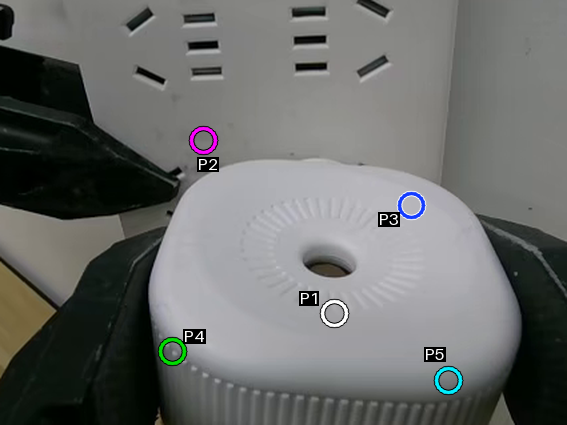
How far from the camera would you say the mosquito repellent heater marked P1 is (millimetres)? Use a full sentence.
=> The camera sees the mosquito repellent heater marked P1 at a depth of 72 mm.
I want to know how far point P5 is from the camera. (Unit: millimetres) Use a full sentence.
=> Looking through the camera, point P5 is about 66 mm away.
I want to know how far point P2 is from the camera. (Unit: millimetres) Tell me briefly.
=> Point P2 appears at a camera distance of 126 mm.
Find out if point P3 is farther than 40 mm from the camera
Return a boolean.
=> True
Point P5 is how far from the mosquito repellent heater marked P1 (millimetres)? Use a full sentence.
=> The real-world distance between the mosquito repellent heater marked P1 and point P5 is approximately 17 mm.
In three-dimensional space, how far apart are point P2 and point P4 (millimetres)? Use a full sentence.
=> The real-world distance between point P2 and point P4 is approximately 66 mm.
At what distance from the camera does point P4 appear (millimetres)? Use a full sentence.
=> The camera's distance to point P4 comes out to 70 mm.
